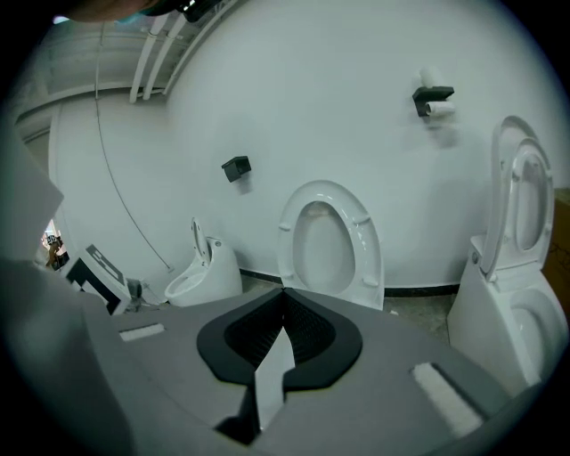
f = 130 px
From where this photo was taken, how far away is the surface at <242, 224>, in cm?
110.2

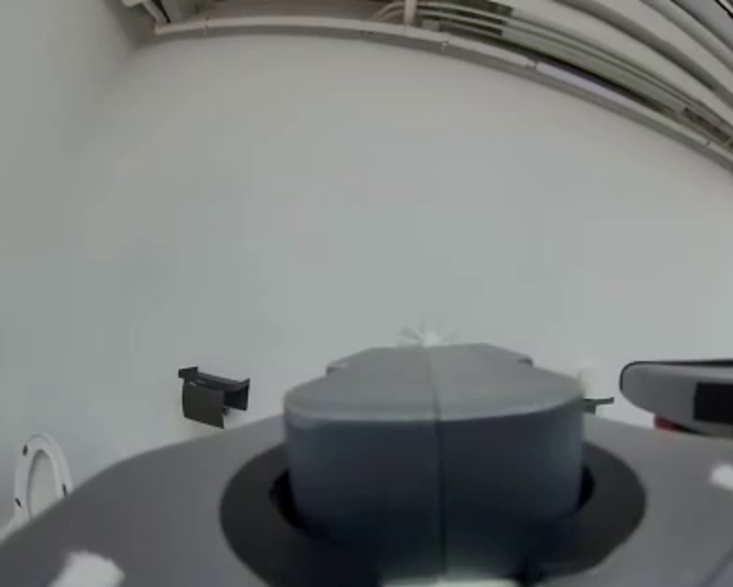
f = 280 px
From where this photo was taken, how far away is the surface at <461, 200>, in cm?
85.8

